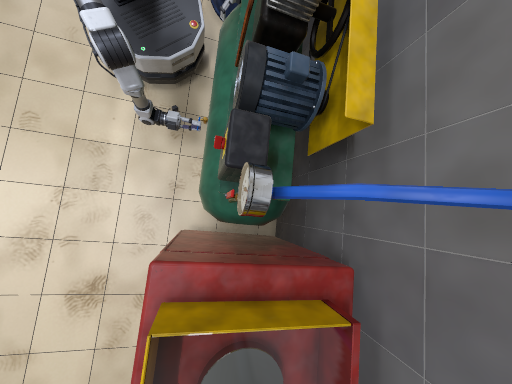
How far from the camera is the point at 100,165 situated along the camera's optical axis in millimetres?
1118

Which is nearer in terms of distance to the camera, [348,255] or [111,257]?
[348,255]

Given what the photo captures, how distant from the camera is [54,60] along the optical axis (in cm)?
110.0

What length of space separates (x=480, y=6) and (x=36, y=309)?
194.1cm

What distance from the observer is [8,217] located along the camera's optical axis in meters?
0.995

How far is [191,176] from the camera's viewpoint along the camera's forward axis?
4.077ft

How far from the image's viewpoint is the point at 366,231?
623mm

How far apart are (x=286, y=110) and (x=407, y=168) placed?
0.359m

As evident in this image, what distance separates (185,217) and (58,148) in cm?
76.2

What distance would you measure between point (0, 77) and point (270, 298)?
67.08 inches

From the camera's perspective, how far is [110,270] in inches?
42.93

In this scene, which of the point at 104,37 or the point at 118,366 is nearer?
the point at 104,37

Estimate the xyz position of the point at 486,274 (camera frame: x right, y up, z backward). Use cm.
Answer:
(41.5, -14.8, -35.6)

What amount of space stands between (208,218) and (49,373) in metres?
1.072

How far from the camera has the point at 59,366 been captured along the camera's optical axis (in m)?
1.000

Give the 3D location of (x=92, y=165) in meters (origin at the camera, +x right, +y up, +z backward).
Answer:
(-0.915, 0.148, -1.107)

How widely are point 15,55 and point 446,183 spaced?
76.52 inches

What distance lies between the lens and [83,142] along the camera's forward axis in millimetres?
1105

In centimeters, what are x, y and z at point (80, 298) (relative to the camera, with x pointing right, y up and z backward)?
(-92.7, -56.3, -104.5)

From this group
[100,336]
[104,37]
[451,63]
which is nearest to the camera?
[451,63]

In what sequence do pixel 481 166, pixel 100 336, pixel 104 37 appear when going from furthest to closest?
1. pixel 100 336
2. pixel 104 37
3. pixel 481 166

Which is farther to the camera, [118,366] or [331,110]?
[118,366]

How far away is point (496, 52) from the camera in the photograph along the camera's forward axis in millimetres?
380
